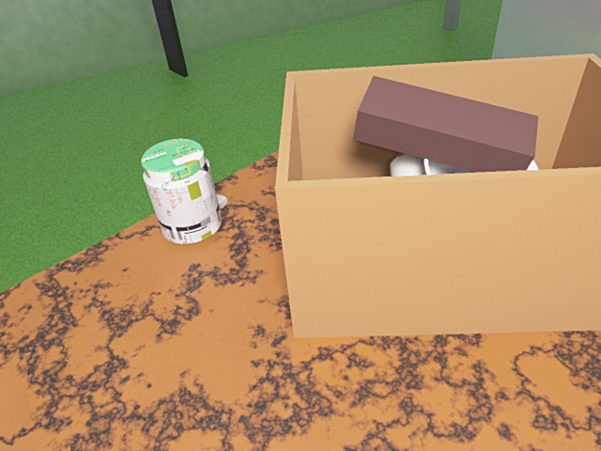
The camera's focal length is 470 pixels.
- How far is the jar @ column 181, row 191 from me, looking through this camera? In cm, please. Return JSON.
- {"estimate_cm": 48.9}
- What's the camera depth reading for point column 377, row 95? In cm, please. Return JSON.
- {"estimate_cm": 40.7}
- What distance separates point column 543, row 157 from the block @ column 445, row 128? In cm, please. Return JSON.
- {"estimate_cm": 20.8}
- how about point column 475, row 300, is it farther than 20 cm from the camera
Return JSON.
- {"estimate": true}
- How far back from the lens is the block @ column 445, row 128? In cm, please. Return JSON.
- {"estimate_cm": 38.4}
